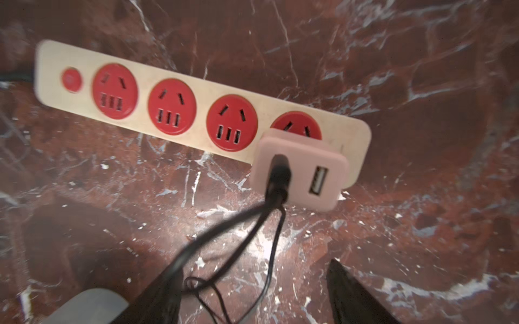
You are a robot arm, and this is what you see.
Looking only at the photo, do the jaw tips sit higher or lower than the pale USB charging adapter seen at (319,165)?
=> The jaw tips are lower in the photo.
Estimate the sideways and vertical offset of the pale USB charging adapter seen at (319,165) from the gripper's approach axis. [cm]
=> Aligning the claw with the pale USB charging adapter seen at (319,165) in the gripper's own frame takes 2.8 centimetres to the right and 5.2 centimetres up.
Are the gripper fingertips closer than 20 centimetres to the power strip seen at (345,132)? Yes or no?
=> Yes.
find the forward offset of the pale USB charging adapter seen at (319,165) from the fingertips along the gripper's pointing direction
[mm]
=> 7 millimetres ahead.
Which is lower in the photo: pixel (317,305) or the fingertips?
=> In the photo, pixel (317,305) appears lower than the fingertips.
